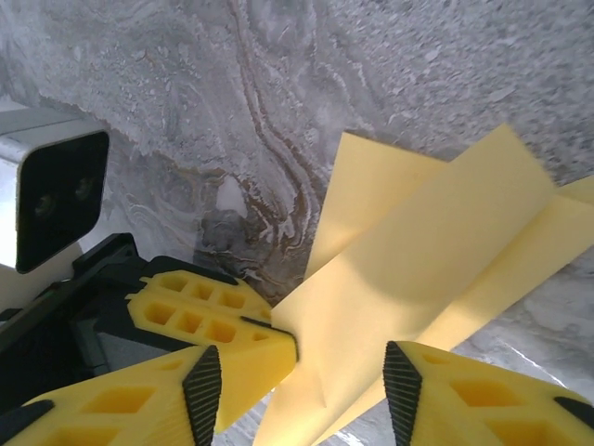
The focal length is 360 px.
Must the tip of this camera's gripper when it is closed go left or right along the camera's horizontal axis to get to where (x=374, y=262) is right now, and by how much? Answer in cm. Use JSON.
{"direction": "right", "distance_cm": 2.3}

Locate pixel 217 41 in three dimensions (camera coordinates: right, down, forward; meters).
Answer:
(-0.036, -0.081, 0.161)

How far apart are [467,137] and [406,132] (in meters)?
0.018

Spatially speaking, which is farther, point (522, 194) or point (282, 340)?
point (282, 340)

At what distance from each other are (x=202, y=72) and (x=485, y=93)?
0.125 m

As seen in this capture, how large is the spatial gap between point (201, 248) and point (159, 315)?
5.9 centimetres

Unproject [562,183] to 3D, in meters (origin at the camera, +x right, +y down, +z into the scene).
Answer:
(0.067, -0.010, 0.090)

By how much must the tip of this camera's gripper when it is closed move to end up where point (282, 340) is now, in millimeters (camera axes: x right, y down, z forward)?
(-7, 9, 43)

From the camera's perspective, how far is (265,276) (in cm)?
16.3

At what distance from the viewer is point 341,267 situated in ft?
0.402

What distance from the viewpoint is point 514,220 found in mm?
91

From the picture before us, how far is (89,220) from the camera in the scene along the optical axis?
13.7 cm

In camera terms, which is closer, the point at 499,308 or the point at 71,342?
the point at 499,308

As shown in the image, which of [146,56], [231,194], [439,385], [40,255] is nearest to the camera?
[439,385]

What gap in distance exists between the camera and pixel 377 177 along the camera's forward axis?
12.0 cm

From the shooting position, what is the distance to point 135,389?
0.230ft

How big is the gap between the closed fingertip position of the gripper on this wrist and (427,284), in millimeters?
42

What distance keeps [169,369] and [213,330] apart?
59mm

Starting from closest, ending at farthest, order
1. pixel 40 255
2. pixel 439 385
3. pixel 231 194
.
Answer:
1. pixel 439 385
2. pixel 40 255
3. pixel 231 194

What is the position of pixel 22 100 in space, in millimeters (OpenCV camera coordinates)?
(-257, -114, 335)

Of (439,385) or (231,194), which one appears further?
(231,194)

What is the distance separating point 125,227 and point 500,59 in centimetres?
22.8

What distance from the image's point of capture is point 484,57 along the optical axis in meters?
0.097

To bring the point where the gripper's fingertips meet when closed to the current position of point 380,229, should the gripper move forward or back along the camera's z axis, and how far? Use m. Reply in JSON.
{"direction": "forward", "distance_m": 0.019}

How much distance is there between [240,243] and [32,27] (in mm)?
281

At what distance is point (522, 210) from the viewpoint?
0.090m

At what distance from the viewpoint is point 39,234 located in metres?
0.115
